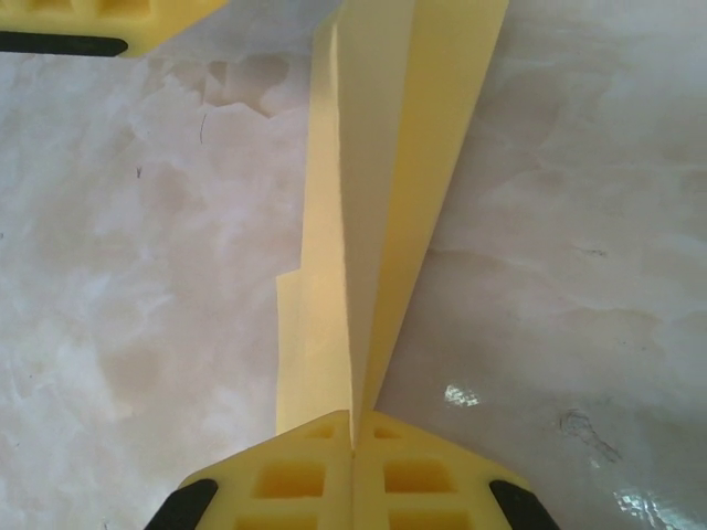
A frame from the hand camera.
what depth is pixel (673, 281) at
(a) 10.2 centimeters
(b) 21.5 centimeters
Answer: a
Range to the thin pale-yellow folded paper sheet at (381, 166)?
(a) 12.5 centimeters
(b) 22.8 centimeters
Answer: a
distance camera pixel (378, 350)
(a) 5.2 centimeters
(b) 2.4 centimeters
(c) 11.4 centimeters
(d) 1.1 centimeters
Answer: c
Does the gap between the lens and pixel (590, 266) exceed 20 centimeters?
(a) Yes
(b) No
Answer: b
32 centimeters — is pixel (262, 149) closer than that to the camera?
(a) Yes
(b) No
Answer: a
